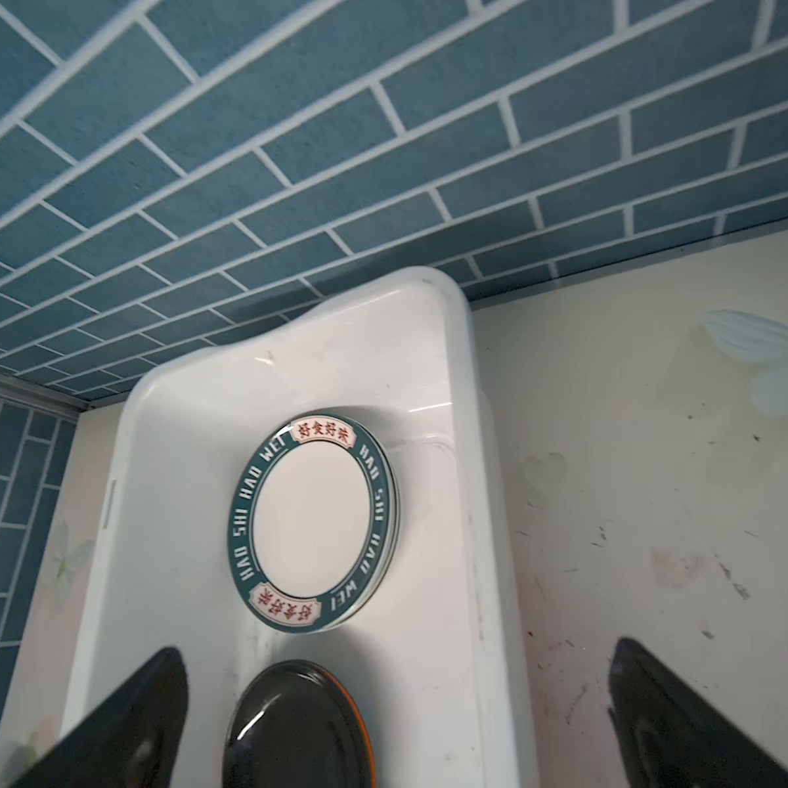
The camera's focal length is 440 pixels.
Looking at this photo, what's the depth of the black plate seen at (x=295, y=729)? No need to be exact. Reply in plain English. From the viewpoint of this photo, the black plate is 14 inches away.
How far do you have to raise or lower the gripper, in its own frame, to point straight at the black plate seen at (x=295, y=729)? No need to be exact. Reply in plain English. The up/down offset of the black plate seen at (x=295, y=729) from the tool axis, in the gripper's frame, is 11 inches down.
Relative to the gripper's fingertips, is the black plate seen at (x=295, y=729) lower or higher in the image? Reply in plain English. The black plate seen at (x=295, y=729) is lower in the image.
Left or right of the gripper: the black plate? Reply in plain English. Horizontally, the black plate is offset from the gripper to the left.
